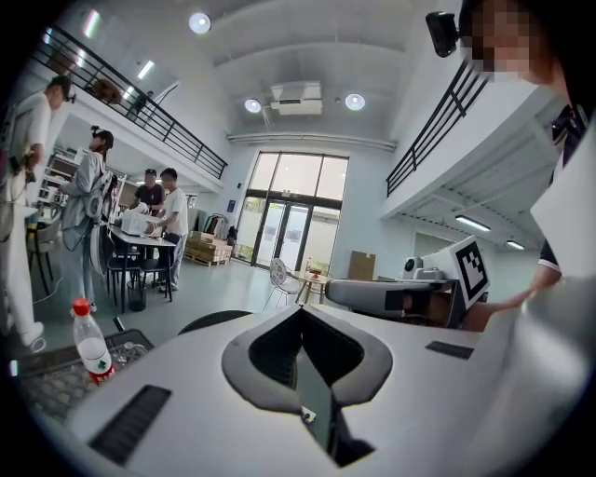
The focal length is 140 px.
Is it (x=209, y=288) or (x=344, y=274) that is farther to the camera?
(x=344, y=274)

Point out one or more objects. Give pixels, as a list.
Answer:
- bottle (91, 345)

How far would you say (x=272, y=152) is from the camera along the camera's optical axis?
15.956 feet

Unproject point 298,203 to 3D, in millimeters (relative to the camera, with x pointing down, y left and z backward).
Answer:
(-1078, 9, -4399)

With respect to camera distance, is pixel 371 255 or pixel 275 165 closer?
pixel 371 255

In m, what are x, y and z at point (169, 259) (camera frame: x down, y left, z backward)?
(0.260, 1.519, -1.314)

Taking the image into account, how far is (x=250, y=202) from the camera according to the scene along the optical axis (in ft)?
15.499

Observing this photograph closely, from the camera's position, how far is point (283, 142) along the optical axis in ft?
14.624

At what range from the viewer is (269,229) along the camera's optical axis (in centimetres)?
445.6

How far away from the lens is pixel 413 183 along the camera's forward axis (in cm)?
202.7

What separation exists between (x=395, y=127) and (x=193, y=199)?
7.758 metres

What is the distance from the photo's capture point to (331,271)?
378.8cm

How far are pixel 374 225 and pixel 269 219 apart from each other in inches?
126.37

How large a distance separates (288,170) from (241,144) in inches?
93.23

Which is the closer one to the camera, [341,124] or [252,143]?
[341,124]

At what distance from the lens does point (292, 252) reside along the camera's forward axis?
13.886 ft

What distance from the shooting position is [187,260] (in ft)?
9.984

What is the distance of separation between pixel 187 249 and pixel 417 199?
538.6cm
